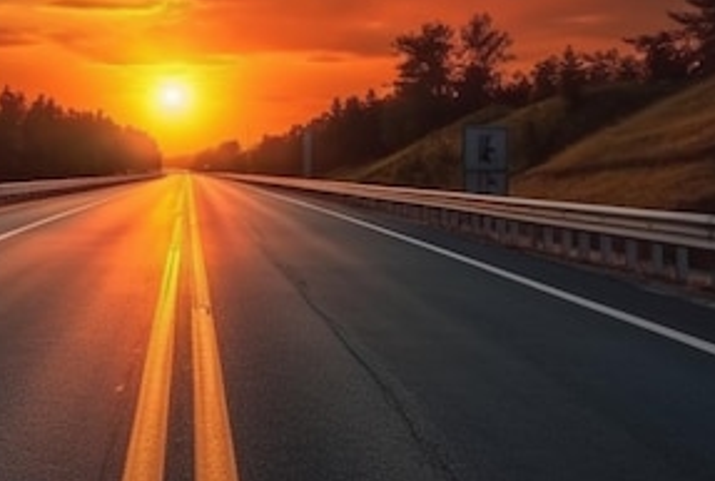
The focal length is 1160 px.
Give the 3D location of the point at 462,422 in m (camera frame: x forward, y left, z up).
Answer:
(7.02, -0.59, -1.05)

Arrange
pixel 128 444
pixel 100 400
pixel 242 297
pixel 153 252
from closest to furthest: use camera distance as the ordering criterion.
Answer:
pixel 128 444 → pixel 100 400 → pixel 242 297 → pixel 153 252

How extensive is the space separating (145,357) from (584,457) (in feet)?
12.9

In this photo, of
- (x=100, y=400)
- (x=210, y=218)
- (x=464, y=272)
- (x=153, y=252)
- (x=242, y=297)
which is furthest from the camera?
(x=210, y=218)

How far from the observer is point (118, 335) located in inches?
403

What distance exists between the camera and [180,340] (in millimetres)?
9996

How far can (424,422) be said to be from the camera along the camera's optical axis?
22.9 feet

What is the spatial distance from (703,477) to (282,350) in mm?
4239

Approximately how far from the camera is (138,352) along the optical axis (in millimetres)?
9299

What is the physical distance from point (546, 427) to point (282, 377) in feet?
6.89

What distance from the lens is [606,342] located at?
34.1 feet

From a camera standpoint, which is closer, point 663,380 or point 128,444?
point 128,444

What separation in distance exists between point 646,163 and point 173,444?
5246cm

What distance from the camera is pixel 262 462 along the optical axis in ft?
19.4

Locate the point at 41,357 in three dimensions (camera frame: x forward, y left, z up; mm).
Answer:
(8898, 2458, -923)

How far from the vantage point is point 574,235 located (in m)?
21.2

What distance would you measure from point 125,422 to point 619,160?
56.1 m

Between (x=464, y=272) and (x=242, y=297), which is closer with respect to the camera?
(x=242, y=297)

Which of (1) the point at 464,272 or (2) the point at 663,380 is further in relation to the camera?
(1) the point at 464,272

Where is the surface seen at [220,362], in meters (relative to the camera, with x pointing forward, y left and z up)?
(8.88, 1.05, -0.93)

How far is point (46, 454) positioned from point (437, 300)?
25.9 feet

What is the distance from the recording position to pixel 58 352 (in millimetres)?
9168

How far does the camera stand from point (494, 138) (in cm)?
3295
